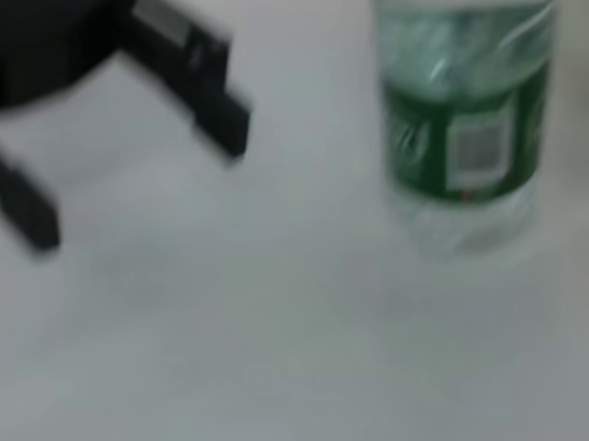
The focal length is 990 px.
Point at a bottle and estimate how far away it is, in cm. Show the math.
Location: (465, 20)
Edge pixels: (384, 104), (543, 104)
Size in pixels = 543 − 384 = 159 px
Real size ≈ 5.4 cm
Distance = focal length × real size ÷ size in pixels = 990 × 5.4 ÷ 159 = 33.6 cm
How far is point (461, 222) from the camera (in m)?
0.380
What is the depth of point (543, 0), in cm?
31.2
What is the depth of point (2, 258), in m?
0.426
